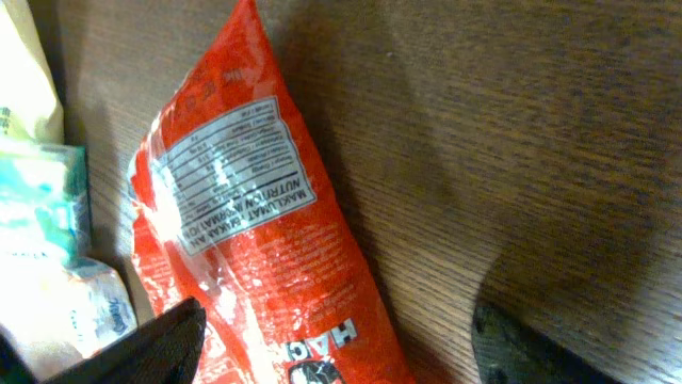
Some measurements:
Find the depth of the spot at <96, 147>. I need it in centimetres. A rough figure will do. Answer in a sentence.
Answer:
The spot at <96, 147> appears at a camera distance of 20 centimetres.
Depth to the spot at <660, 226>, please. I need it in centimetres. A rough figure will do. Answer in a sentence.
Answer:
The distance from the camera to the spot at <660, 226> is 7 centimetres.
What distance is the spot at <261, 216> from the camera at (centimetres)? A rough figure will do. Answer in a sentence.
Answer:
The distance between the lens and the spot at <261, 216> is 9 centimetres.
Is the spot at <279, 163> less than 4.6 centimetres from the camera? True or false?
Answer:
false
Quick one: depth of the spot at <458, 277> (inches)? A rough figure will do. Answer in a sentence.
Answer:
Along the camera's viewing axis, the spot at <458, 277> is 4 inches out.
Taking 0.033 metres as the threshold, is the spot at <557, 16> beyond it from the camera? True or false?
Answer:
true
